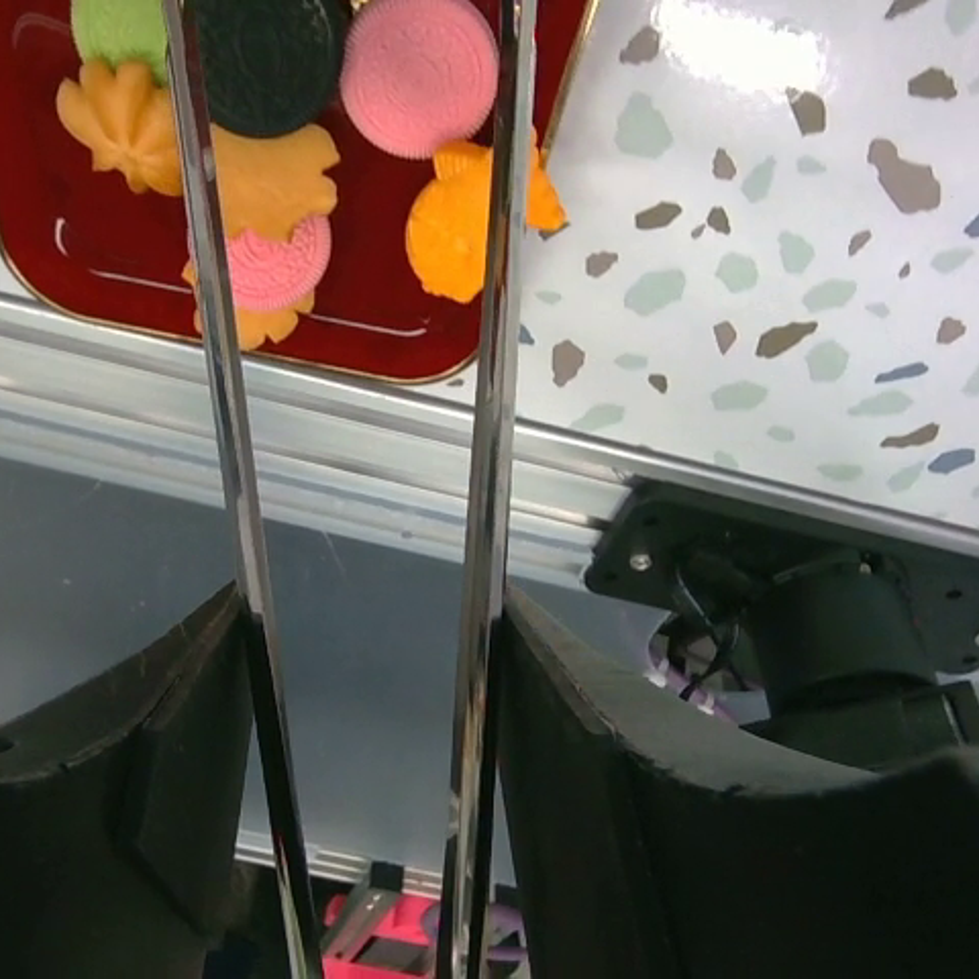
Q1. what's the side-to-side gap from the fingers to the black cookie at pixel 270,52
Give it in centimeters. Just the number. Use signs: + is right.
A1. -2.8

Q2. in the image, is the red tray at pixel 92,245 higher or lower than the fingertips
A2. higher

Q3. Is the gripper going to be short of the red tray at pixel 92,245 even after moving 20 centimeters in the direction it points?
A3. no

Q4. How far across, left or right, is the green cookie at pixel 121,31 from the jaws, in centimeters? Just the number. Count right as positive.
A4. -7.0

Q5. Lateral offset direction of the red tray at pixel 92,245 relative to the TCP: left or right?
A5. left

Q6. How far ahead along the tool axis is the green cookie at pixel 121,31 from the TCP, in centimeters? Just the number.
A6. 15.8

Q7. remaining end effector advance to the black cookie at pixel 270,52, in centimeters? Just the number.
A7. 14.3

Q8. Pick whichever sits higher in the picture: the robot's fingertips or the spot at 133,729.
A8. the robot's fingertips

